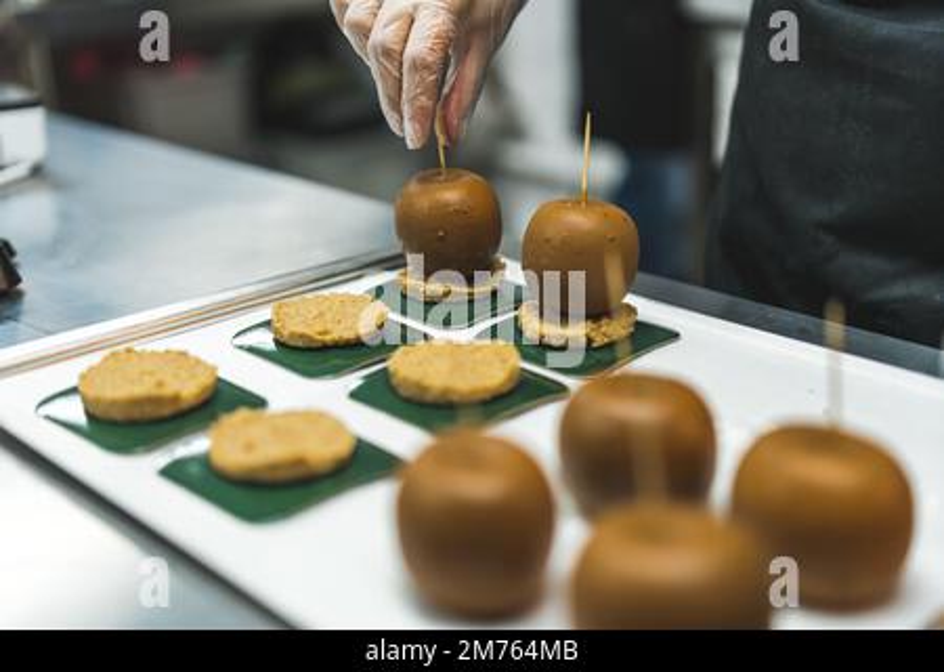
The z-distance from the camera to the green silicone pad at 280,494 is 68.5 centimeters.
Comparing the pale cookie at 277,446 with the caramel glazed cake ball at 670,572, the nearer to the camera is the caramel glazed cake ball.
The real-world distance between the spot at 456,395 and the caramel glazed cake ball at 670,572 is approximately 20.7 centimeters.
As the crow flies, the green silicone pad at 280,494 to the pale cookie at 277,446 is 2.0 centimeters.
Between the spot at 840,3 and the spot at 252,345, the distance is 32.3 centimeters.
The camera's distance to the spot at 840,3 comes out to 89.4 centimeters.
